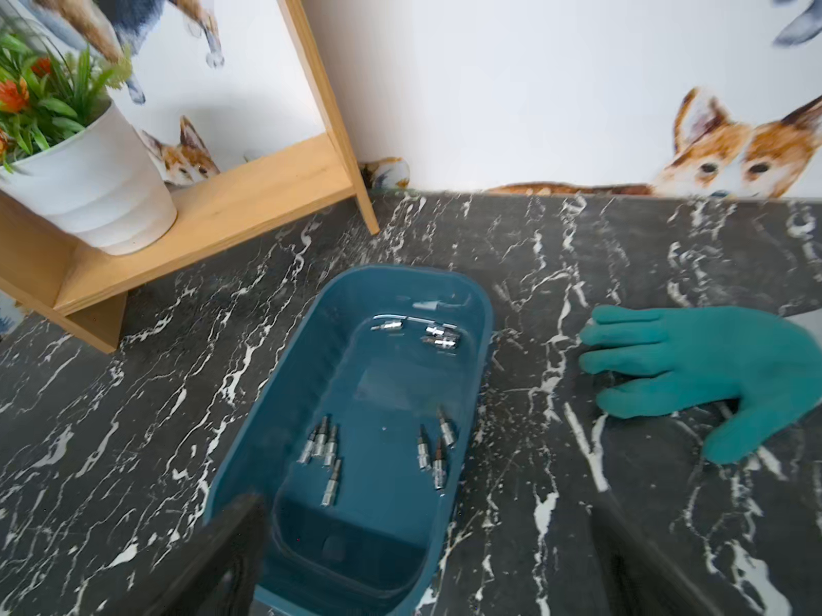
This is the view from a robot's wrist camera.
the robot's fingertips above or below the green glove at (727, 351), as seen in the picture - below
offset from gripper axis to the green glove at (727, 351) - 23.7 centimetres to the right / 6.2 centimetres down
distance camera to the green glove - 27.6 centimetres
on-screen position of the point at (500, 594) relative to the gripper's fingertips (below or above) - below
